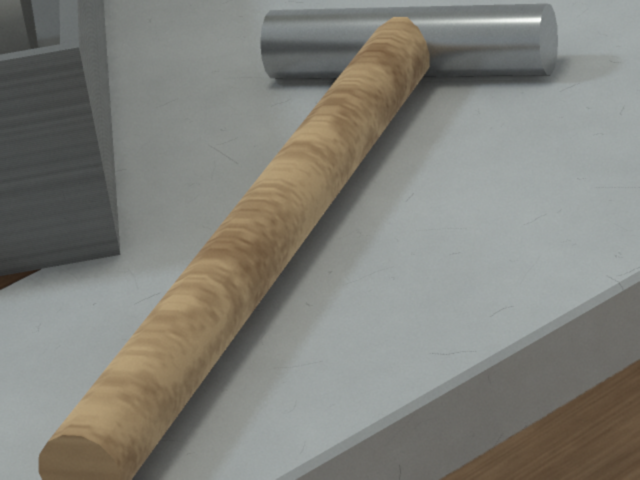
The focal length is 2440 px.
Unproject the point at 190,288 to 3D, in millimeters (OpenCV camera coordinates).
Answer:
(-39, 14, 729)

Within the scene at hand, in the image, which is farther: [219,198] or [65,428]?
[219,198]

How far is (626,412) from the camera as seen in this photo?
7.522 ft

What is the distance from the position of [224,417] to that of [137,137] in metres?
0.229

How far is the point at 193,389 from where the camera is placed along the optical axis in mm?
706

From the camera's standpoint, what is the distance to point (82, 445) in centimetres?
65.7

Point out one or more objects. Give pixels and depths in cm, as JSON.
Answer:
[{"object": "hammer", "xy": [285, 203], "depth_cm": 78.2}]

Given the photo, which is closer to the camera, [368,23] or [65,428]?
[65,428]

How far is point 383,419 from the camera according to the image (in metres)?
0.693

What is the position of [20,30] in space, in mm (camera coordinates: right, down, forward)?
(-117, -82, 952)

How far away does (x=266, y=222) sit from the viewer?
0.769 meters

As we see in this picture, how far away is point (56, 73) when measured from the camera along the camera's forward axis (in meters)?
0.790

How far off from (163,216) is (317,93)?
110 mm

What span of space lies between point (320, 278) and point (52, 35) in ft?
0.928

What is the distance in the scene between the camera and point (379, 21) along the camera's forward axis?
3.008 ft

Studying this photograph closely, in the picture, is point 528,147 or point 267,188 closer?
point 267,188

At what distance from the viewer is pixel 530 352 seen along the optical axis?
0.725 m

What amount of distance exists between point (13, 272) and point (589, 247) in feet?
0.635
